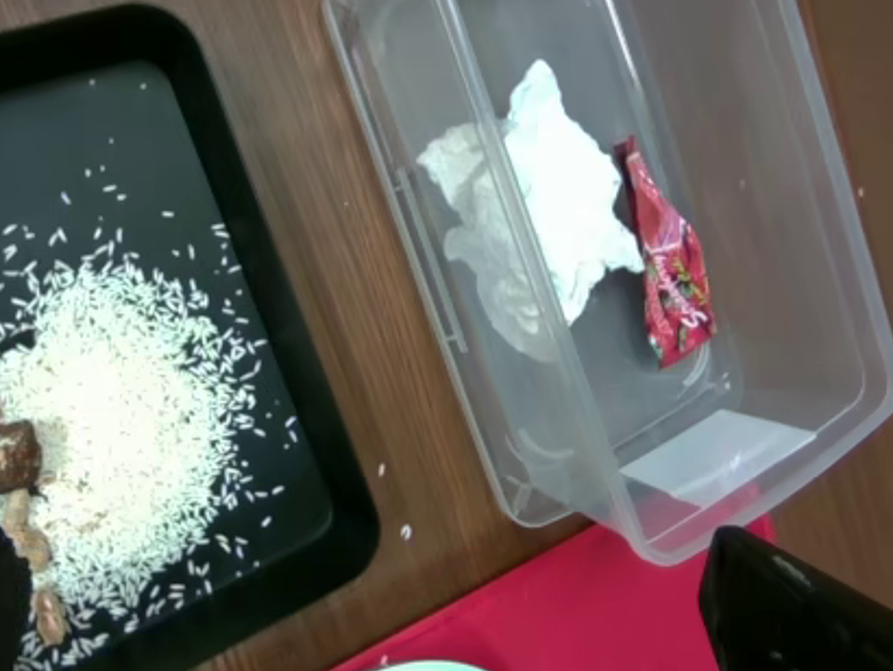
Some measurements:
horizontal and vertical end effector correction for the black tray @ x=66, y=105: 136 millimeters to the left / 16 millimeters up
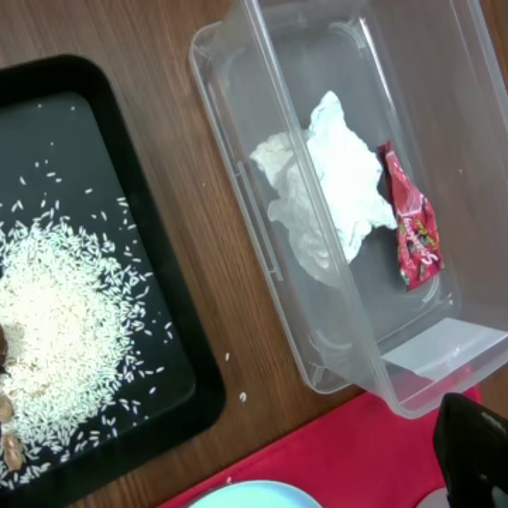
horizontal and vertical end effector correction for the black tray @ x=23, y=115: 137 millimeters to the left / 19 millimeters up
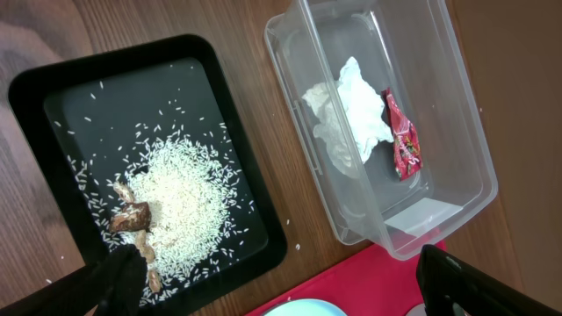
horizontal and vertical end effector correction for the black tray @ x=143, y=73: 154 millimeters to the left / 19 millimeters up
